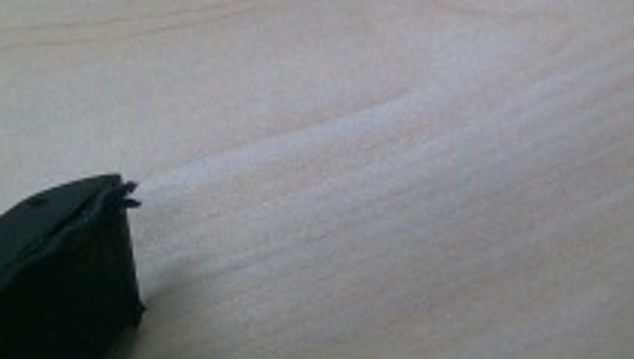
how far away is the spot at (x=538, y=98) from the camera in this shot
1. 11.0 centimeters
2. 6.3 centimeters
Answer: 1
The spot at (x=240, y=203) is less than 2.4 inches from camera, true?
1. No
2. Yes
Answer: 1
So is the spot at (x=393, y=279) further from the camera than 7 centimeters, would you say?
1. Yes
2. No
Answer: 1
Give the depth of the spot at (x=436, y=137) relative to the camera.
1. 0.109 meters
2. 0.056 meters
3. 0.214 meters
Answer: 1
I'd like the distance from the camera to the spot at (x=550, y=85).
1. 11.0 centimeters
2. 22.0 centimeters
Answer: 1
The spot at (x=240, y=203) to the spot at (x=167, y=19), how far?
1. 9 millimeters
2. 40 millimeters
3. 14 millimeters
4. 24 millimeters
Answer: 2
